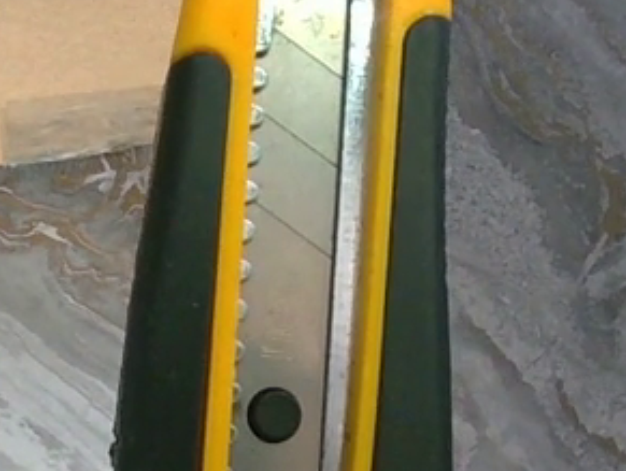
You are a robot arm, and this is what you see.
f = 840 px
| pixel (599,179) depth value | 0.312 m. |
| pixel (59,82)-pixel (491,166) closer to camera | Pixel (59,82). |
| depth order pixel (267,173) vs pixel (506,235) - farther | Pixel (506,235). |
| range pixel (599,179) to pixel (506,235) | 0.044 m. |
